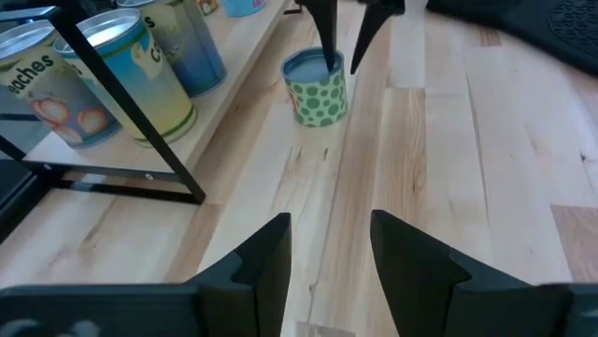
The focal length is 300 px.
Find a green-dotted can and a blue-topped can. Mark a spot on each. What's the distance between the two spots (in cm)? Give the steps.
Green-dotted can: pixel (314, 84), depth ~ 29.0 cm
Blue-topped can: pixel (173, 19), depth ~ 27.3 cm
Difference across the image ~ 14.0 cm
Depth difference = 29.0 - 27.3 = 1.7 cm
Distance = sqrt(difference across the image**2 + depth difference**2) = sqrt(14.0**2 + 1.7**2) = 14.1 cm
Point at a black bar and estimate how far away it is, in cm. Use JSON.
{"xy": [127, 191], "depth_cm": 32.1}
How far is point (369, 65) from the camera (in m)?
0.387
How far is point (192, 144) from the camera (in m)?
0.279
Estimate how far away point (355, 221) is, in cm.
24.9
